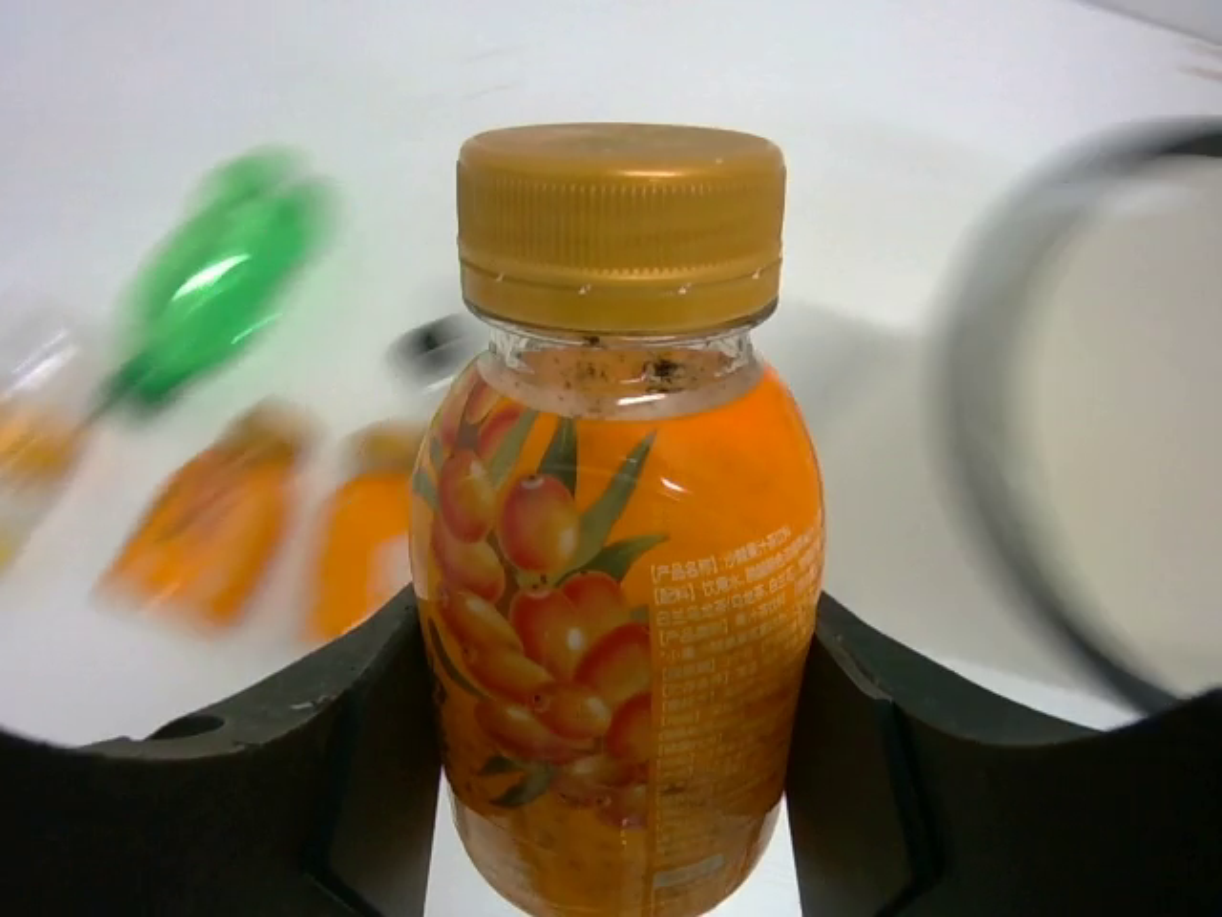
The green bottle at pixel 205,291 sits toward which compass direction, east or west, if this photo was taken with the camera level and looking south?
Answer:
east
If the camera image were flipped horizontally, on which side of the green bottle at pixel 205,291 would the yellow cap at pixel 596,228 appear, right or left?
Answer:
left
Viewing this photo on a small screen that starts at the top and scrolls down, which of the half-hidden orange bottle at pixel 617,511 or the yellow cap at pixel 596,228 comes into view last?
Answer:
the half-hidden orange bottle
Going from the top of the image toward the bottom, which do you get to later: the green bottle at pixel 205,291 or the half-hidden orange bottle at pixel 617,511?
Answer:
the half-hidden orange bottle
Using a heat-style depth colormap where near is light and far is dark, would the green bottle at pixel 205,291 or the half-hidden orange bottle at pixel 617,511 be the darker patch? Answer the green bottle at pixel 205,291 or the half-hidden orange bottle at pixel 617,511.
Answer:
the green bottle
